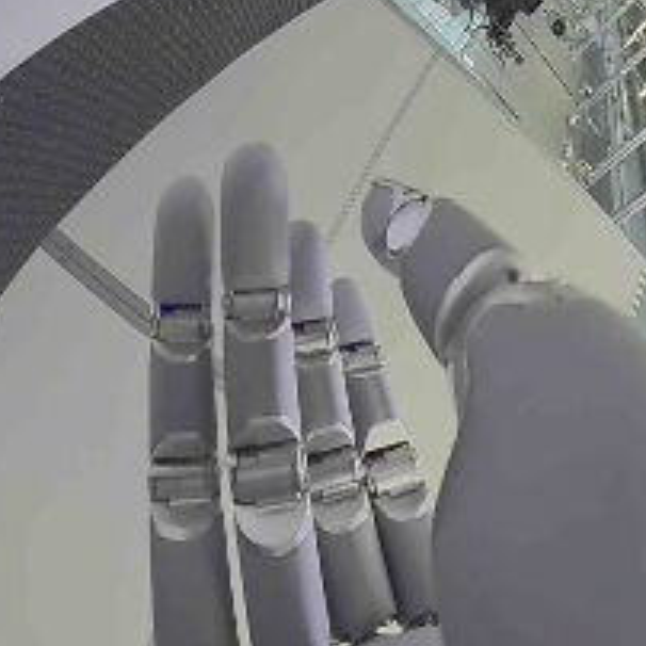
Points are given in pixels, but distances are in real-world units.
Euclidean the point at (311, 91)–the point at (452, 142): 0.49 metres
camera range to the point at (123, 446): 1.14 metres
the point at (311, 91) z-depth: 1.34 metres
